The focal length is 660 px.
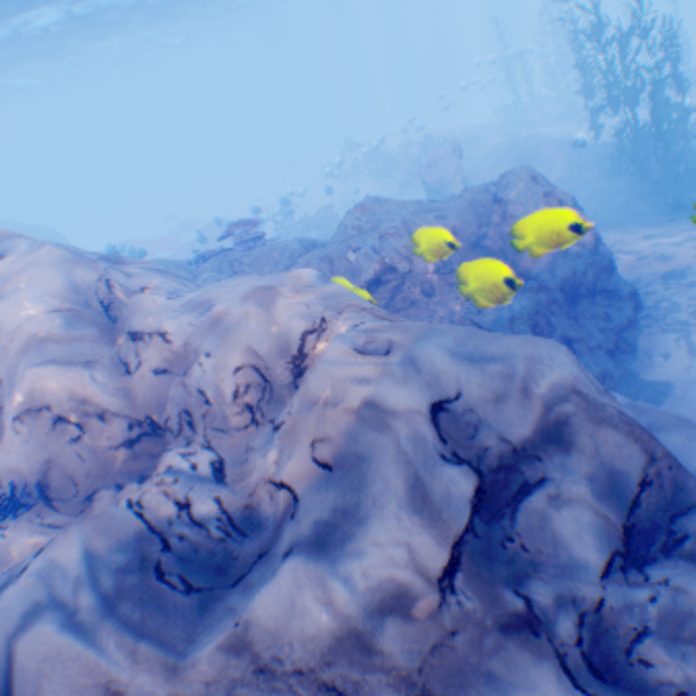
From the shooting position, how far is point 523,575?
4459 millimetres

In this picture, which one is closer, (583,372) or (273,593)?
(273,593)

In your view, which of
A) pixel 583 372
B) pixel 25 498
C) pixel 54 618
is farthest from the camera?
pixel 25 498

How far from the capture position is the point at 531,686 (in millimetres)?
3960

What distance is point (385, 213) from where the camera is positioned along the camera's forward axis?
12.2 metres

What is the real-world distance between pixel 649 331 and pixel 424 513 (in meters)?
7.94

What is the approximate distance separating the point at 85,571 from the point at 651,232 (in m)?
13.9

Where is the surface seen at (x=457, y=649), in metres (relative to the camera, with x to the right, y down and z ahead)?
(0.65, 1.76, 4.04)

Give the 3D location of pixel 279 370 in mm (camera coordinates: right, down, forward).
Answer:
(-616, 185, 6073)

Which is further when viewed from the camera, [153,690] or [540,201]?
[540,201]

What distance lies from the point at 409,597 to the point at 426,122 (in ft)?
207

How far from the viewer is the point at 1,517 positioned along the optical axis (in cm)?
661

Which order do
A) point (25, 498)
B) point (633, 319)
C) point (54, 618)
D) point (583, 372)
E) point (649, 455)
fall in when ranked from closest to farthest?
point (54, 618) → point (649, 455) → point (583, 372) → point (25, 498) → point (633, 319)

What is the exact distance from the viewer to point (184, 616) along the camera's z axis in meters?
4.47

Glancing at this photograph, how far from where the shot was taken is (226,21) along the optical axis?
47416 mm

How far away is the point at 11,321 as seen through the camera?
7.69 m

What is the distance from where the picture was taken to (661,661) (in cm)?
414

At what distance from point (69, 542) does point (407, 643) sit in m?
2.35

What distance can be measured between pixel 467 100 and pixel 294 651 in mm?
74172

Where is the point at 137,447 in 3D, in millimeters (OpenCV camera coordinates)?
(-2215, 1017, 7094)

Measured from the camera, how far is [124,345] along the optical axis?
7.40 meters

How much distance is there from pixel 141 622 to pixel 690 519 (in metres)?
3.89

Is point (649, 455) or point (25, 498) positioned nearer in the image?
point (649, 455)
